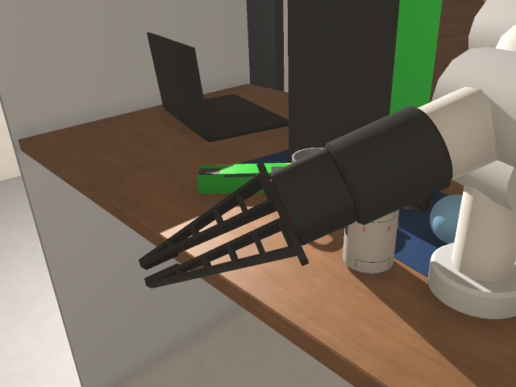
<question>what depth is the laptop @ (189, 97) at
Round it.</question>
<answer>I'd estimate 104 cm.</answer>
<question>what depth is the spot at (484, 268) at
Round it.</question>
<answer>I'd estimate 49 cm.</answer>
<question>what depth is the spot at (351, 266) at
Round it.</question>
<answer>I'd estimate 58 cm.</answer>
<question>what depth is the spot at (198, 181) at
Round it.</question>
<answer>I'd estimate 78 cm.</answer>
